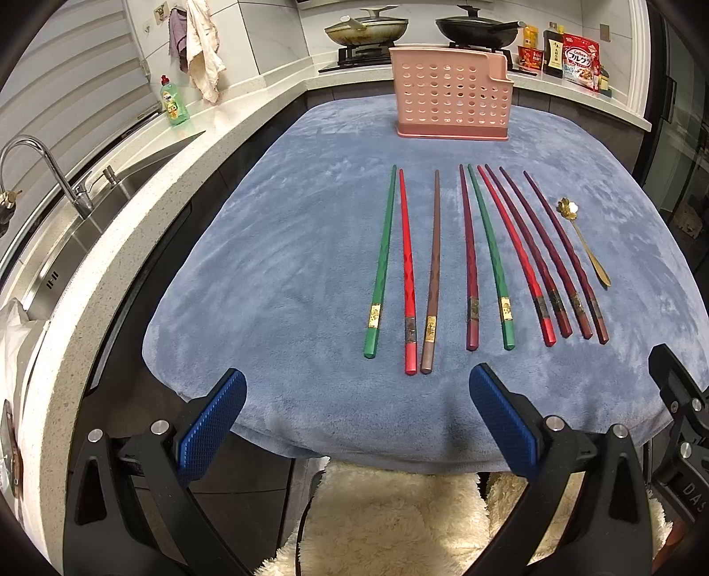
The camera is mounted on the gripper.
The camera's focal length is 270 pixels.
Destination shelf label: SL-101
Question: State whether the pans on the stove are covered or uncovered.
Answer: Both pans are covered with lids.

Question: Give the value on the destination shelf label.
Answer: SL-101

Question: When you look at this photo, can you tell me which of the two, the spot at x=508, y=283 or the blue cloth near x=288, y=275, is positioned farther away from the camera that took it?
Answer: The blue cloth near x=288, y=275.

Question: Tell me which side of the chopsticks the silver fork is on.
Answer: It's a gold spoon, not a silver fork; it's on the right.

Question: Please identify which of the pink utensil holder near x=451, y=102 and the spot at x=563, y=421 is nearest the camera.
Answer: The spot at x=563, y=421.

Question: distance from camera to the spot at x=394, y=196? Give it in cm. A rough figure will do. Say it as you would aloud.
Answer: Twenty-eight centimetres.

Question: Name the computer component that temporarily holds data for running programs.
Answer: RAM

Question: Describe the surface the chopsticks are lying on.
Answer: They are lying on a table covered with a soft, plush blue cloth.

